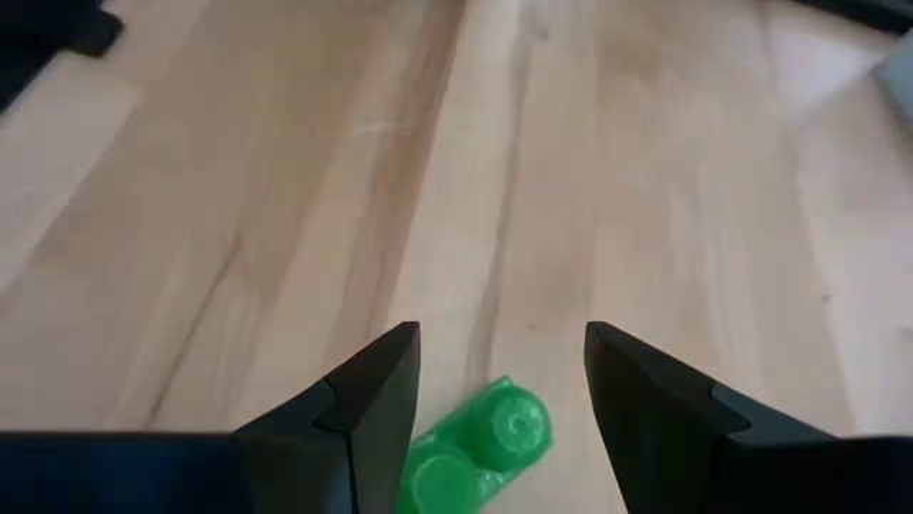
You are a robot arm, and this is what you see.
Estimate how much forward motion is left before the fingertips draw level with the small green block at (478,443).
2.4 cm
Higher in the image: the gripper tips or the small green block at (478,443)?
the gripper tips
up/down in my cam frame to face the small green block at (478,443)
down
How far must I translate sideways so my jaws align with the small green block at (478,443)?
0.5 cm left
